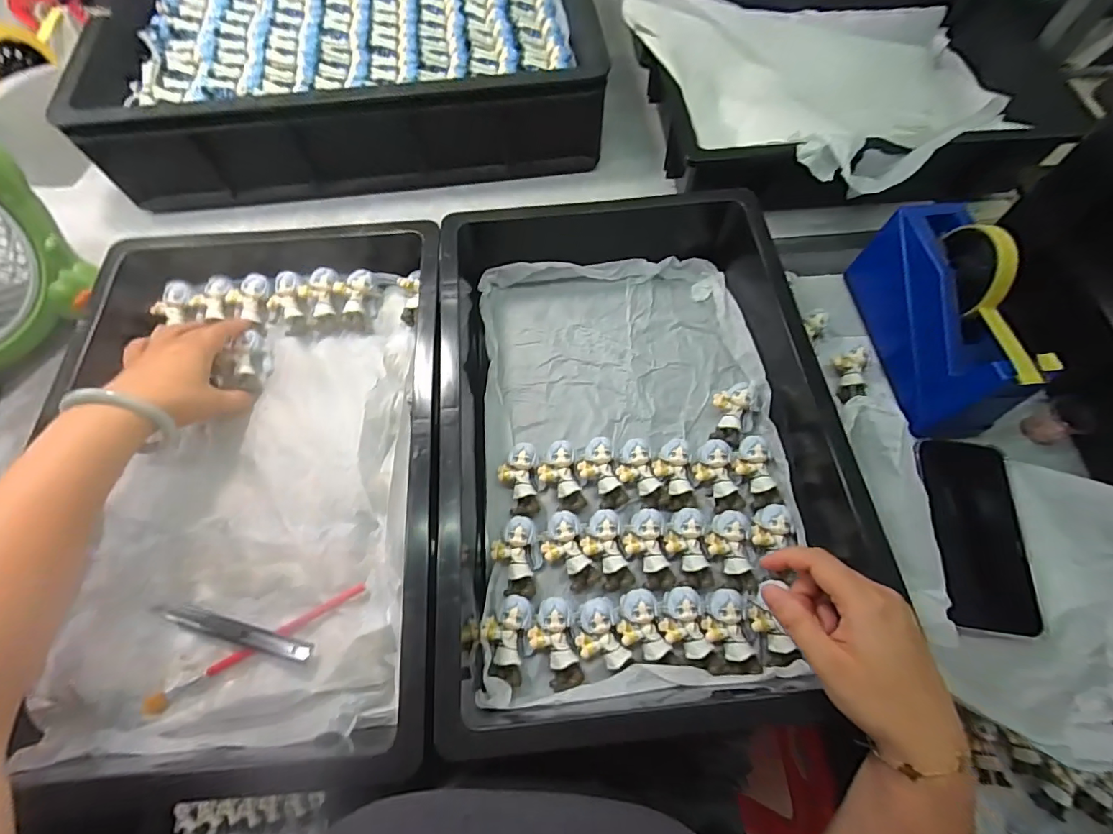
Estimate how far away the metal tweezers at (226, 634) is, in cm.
36.0
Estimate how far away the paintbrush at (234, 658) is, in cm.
36.0
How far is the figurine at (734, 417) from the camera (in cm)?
45.3
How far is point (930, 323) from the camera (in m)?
0.403
